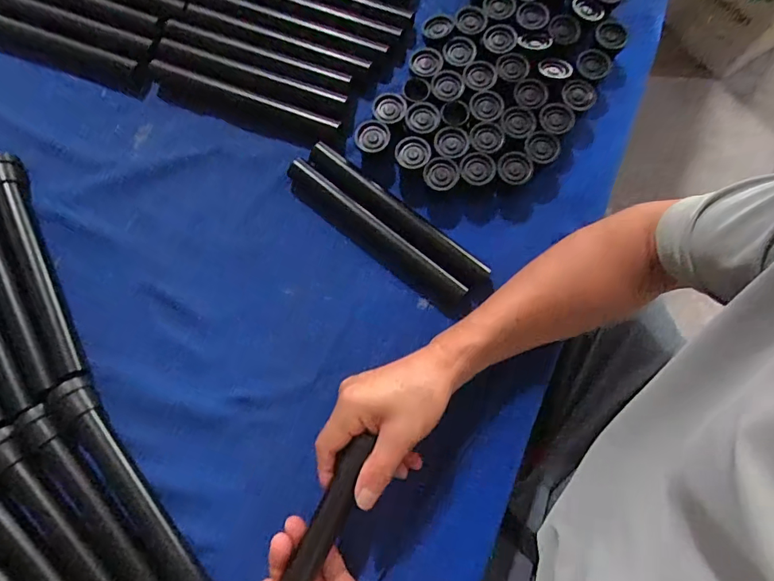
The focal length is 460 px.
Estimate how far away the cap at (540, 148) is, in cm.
46.5
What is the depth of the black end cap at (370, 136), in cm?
47.1
